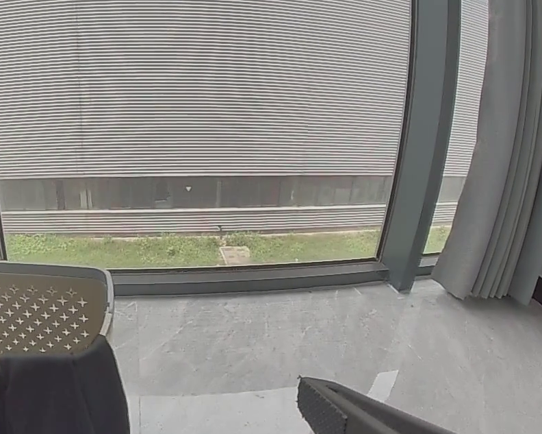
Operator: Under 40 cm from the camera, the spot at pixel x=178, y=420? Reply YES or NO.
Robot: NO.
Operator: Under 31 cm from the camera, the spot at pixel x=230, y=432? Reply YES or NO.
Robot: NO.
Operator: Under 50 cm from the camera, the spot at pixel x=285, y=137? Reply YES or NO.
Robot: NO.
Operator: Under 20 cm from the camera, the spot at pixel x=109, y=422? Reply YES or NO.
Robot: NO.
